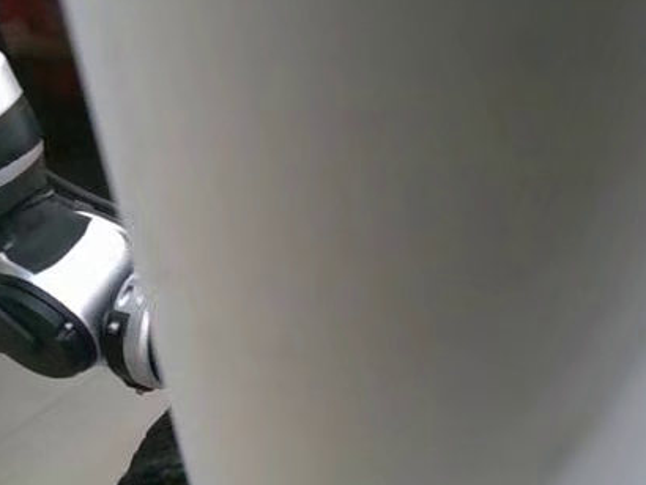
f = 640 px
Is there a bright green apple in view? No, there is no bright green apple in view.
Depth of the spot near (460, 224) from the viewer (centimetres)? Roughly is fine. Don't use digits. four centimetres
What is the Euclidean distance between the spot near (460, 224) and the spot at pixel (27, 166) (centimetres)? Roughly is fine. Don't use digits. twenty-six centimetres
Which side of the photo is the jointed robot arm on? The left side
Order the spot at pixel (73, 224) and the spot at pixel (454, 238) by distance to the camera: which is closest? the spot at pixel (454, 238)
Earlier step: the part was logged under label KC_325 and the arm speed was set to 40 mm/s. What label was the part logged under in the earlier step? KC_325
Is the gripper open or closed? That can't be told, because no gripper fingers can be seen.
